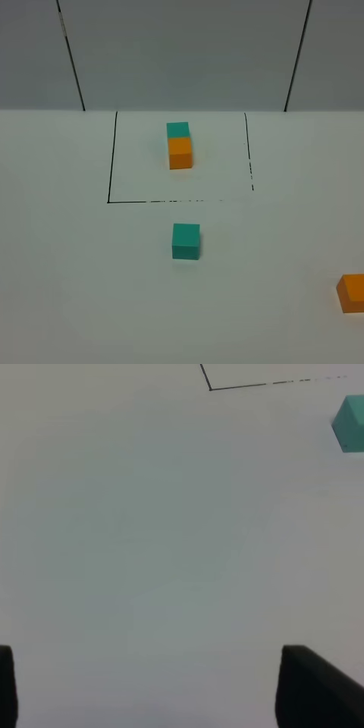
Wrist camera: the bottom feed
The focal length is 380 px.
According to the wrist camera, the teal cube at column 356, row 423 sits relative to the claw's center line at 31 millimeters up.
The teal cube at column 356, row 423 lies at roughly 401 millimeters from the camera.
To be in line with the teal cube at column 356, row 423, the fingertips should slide 235 millimeters right.
